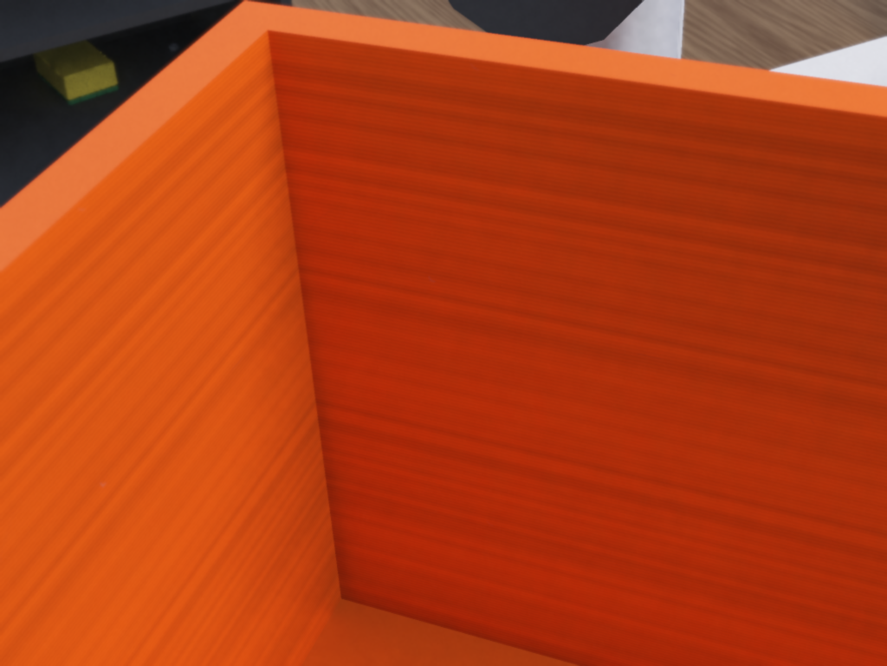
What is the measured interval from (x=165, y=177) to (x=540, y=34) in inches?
5.04

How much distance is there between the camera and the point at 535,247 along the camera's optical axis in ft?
0.662

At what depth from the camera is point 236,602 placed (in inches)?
8.83

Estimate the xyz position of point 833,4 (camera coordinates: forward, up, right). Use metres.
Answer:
(2.188, 0.510, 0.607)

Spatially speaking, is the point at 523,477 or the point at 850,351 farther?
the point at 523,477

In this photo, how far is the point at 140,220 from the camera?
17.6 centimetres

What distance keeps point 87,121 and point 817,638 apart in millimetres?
1491

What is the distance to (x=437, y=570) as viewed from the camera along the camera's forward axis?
25.2 cm

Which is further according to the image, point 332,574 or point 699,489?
point 332,574

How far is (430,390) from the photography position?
0.743ft

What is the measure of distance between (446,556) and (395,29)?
0.321 ft

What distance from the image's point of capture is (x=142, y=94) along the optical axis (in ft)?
0.601

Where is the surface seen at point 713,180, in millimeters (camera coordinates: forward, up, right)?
(184, 20, 35)

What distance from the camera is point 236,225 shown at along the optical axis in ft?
0.656

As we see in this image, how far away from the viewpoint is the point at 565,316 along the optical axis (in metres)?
0.207

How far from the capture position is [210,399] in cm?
20.3

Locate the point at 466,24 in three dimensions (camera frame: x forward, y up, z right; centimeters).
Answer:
(218.9, 47.9, 3.6)

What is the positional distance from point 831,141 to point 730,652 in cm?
9.8

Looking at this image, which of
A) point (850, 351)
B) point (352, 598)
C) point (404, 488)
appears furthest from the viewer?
point (352, 598)

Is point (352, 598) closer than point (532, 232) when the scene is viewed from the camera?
No

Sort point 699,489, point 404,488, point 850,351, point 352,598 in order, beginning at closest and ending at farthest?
1. point 850,351
2. point 699,489
3. point 404,488
4. point 352,598

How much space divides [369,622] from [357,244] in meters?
0.083
